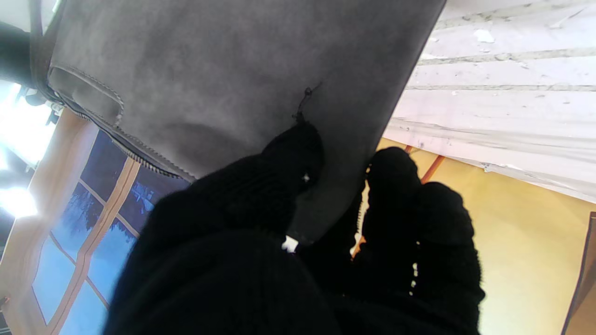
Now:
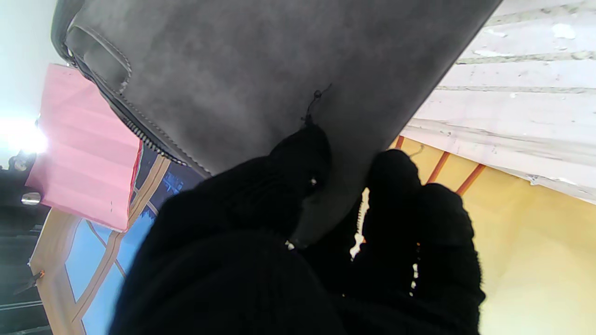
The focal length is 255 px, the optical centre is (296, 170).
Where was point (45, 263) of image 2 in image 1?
[10, 286]
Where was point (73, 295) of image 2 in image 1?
[43, 318]
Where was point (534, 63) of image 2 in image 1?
[466, 64]
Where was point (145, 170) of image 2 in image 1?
[112, 181]
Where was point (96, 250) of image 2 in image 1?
[65, 268]
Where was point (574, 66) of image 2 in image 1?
[499, 66]
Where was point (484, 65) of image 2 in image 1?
[425, 67]
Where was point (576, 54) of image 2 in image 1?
[498, 56]
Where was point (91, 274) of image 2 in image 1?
[61, 294]
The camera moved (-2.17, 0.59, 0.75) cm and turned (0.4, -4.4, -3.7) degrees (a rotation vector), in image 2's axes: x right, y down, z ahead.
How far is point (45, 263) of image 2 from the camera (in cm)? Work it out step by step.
Same point in image 1: (10, 286)
Lens distortion: too large to triangulate
Depth by eye ≈ 99.2 cm
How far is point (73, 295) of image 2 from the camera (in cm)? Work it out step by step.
Same point in image 1: (43, 318)
Lens distortion: small
Corrected for the turn = (43, 318) rotated by (-0.4, 4.4, 3.7) degrees = (70, 295)
Disparity in x = 70 - 73 = -3 px, too small to triangulate
Depth by eye ≈ 84.1 cm
